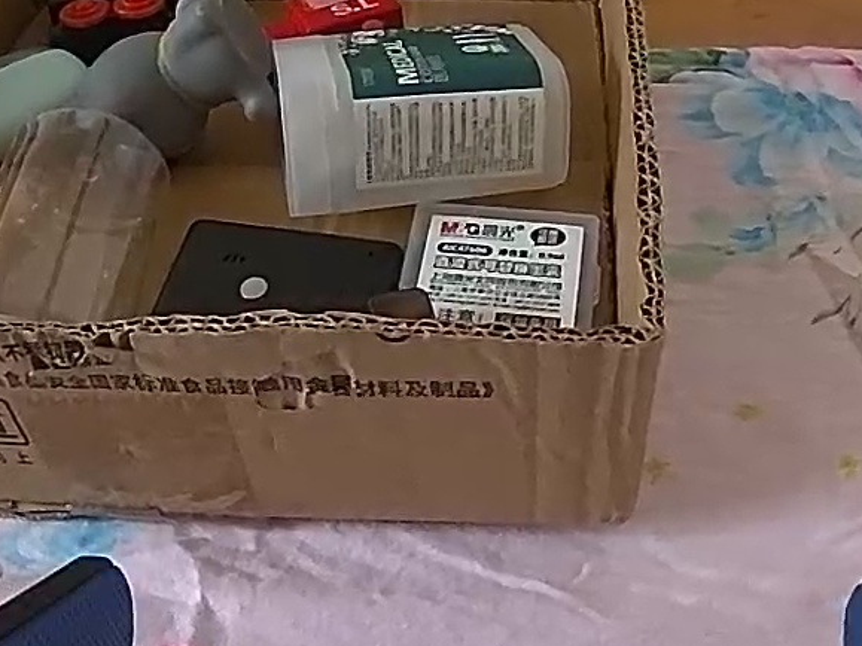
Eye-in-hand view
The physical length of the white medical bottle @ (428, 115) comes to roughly 3.2 inches.
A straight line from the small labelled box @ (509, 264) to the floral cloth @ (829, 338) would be 4.0 inches long.
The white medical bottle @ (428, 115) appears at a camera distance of 12.0 inches.
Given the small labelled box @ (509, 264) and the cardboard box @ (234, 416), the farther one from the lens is the small labelled box.
